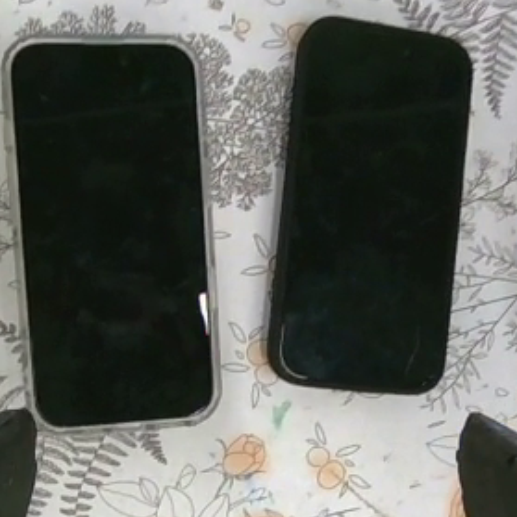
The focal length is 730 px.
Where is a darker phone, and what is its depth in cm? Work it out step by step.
Pixel: (382, 93)
Edge pixels: (351, 390), (388, 27)
Size in the image = √((388 − 351)² + (390 − 27)²) = 365 px
True size ≈ 15.2 cm
Distance from the camera = focal length × true size / size in the image = 730 × 15.2 / 365 = 30.4 cm
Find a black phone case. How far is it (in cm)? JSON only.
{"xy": [282, 371], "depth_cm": 29.8}
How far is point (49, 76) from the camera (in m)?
0.270
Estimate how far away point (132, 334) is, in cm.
28.0
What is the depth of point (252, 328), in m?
0.300
